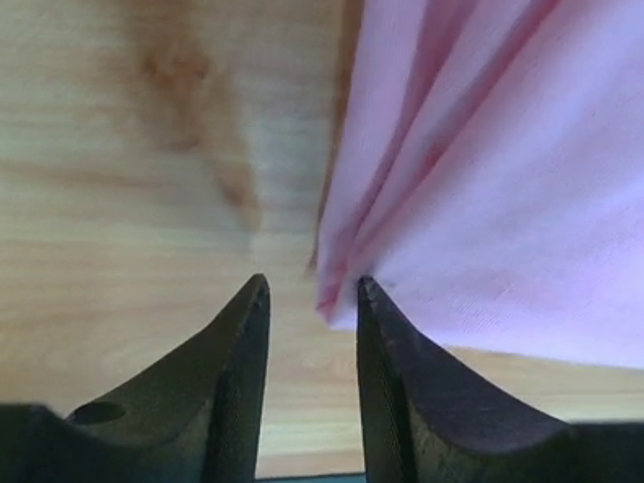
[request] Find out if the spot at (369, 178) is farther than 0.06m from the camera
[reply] Yes
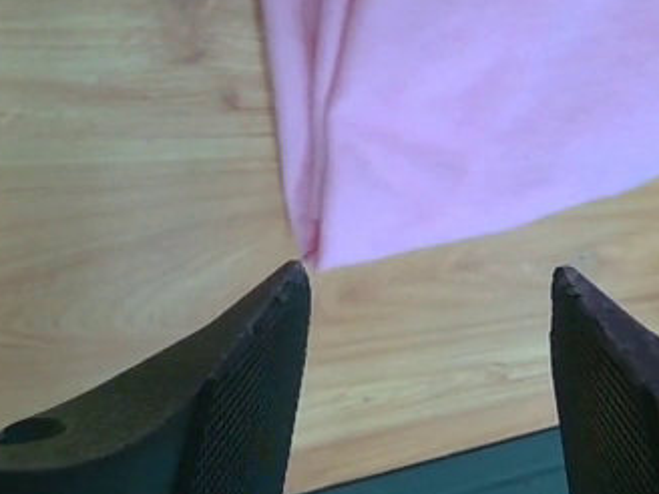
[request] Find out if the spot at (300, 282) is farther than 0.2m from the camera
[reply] No
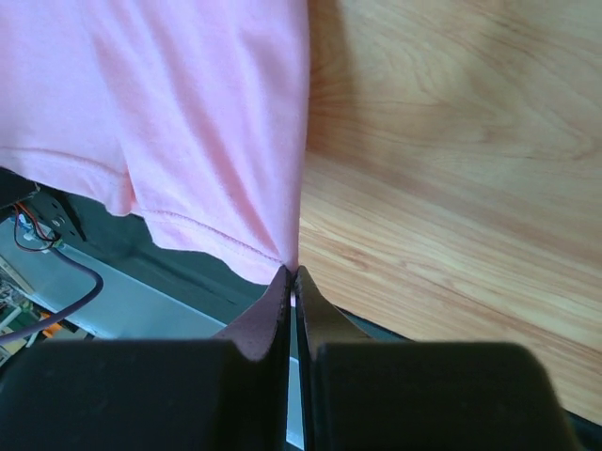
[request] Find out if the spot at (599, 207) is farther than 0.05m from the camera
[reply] Yes
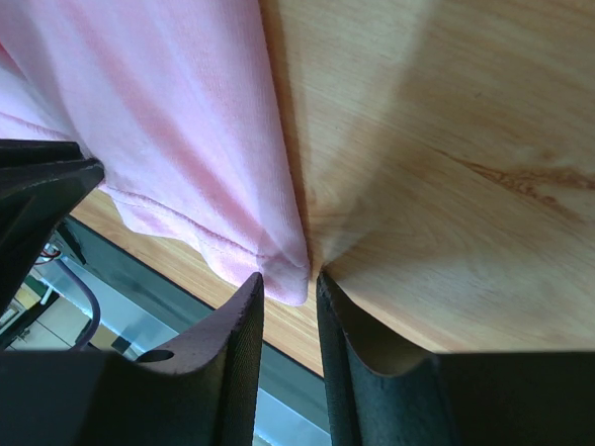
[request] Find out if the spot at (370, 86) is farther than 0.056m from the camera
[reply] Yes
